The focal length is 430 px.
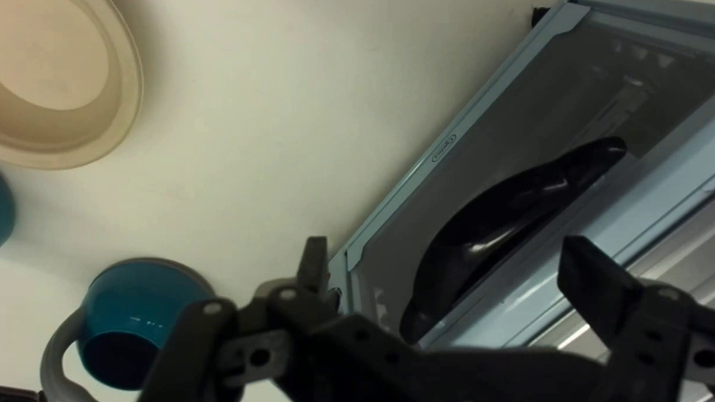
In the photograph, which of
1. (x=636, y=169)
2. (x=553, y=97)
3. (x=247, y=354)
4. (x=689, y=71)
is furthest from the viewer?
(x=553, y=97)

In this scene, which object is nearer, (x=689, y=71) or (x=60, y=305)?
(x=689, y=71)

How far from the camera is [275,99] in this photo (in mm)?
345

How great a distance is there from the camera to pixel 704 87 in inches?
7.25

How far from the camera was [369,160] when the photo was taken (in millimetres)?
378

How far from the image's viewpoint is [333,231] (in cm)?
41.3

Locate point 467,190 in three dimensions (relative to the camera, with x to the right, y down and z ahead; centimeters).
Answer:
(9.8, -0.9, 38.5)

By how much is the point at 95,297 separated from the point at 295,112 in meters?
0.24

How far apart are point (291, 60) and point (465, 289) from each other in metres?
0.22

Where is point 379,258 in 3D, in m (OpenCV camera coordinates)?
(0.018, 0.048, 0.360)

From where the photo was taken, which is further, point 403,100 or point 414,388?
point 403,100

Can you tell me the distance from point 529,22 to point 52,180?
0.41m

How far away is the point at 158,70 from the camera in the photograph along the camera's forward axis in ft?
1.07

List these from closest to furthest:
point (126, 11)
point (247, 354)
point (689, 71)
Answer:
point (247, 354)
point (689, 71)
point (126, 11)

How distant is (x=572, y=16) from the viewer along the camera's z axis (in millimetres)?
272

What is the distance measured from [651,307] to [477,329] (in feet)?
0.33

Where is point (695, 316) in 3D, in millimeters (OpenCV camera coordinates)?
(86, 30, 111)

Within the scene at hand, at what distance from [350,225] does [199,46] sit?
0.653 feet

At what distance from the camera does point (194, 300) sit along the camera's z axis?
0.41 m

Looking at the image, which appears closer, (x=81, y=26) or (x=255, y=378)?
(x=255, y=378)

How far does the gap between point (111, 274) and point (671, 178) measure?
1.395ft

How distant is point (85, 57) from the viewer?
318mm

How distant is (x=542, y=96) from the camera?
35.0 cm
